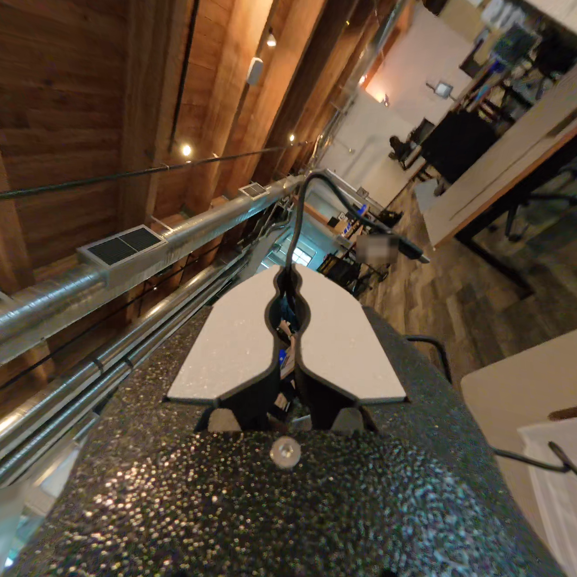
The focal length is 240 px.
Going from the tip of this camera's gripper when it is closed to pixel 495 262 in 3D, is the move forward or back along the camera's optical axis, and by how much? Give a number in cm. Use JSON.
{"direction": "forward", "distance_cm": 159.6}

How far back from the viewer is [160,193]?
3336 millimetres

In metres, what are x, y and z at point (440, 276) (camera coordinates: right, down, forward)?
(1.654, -0.126, 2.636)

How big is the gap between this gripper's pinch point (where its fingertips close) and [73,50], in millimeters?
2668

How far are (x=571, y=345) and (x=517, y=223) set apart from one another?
2208 mm

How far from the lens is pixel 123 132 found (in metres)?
2.325

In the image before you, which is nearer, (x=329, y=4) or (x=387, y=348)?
(x=387, y=348)

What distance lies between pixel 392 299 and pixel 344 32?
17.840 ft

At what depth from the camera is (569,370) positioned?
1.584ft

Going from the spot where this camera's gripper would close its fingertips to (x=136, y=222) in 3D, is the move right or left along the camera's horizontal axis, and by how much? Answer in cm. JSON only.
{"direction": "left", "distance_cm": 181.2}

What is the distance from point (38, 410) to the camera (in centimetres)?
306.6

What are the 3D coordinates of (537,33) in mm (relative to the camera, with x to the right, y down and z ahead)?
(2074, -2119, 2014)

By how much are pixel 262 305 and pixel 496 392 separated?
739mm

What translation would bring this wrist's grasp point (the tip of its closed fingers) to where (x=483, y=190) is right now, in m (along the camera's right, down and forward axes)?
(1.150, -0.567, 1.285)

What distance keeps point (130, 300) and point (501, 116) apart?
19.293ft

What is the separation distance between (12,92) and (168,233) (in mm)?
1468

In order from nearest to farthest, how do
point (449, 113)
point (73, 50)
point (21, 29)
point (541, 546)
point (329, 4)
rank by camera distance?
point (541, 546) < point (21, 29) < point (73, 50) < point (449, 113) < point (329, 4)

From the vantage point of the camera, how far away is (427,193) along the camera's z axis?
10.763 feet

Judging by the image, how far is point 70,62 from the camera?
168.8 centimetres

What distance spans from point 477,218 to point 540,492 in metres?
1.513

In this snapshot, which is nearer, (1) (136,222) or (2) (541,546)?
(2) (541,546)

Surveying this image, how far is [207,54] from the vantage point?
261.3 centimetres

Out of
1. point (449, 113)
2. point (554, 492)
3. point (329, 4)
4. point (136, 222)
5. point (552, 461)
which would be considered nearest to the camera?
point (554, 492)

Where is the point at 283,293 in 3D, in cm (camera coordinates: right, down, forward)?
(-0.3, 0.2, 12.1)

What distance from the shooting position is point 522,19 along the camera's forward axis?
2274mm

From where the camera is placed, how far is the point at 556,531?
12.25 inches

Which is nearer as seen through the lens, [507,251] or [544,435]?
[544,435]
